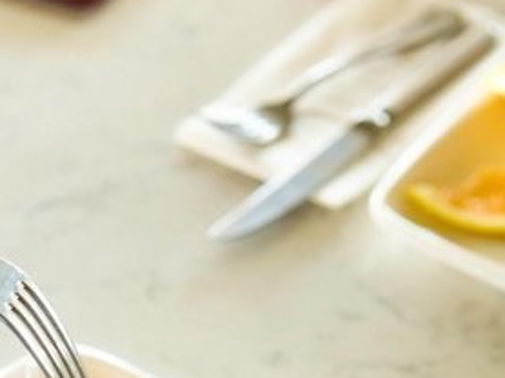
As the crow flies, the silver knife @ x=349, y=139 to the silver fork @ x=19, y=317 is 27cm.
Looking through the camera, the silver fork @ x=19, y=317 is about 74cm away.
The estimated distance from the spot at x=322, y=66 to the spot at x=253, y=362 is 18cm.
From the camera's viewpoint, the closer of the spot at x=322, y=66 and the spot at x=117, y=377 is the spot at x=117, y=377.
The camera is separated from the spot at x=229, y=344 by 90cm.
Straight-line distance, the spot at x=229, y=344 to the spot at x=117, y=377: 9cm.
